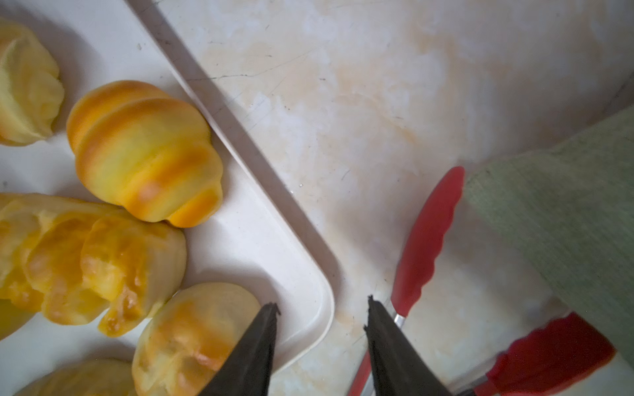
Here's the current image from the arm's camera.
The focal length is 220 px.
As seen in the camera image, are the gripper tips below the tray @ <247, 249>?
yes
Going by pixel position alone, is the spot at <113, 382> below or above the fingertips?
below
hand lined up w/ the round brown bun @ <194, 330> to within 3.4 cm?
no
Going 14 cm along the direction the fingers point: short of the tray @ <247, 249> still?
no
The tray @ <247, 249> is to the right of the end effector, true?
no
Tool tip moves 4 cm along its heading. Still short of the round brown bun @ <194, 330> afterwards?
no
